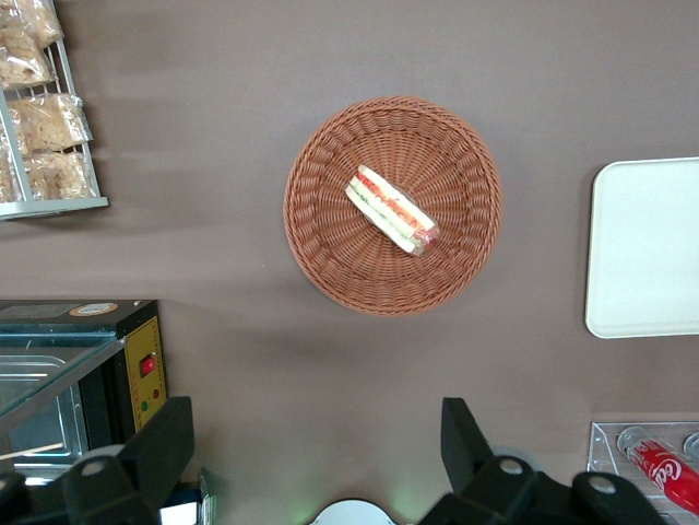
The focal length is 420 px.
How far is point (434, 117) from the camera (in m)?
0.54
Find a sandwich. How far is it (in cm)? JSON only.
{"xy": [391, 210], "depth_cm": 52.6}
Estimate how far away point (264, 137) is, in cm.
60.7
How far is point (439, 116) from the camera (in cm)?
54.2
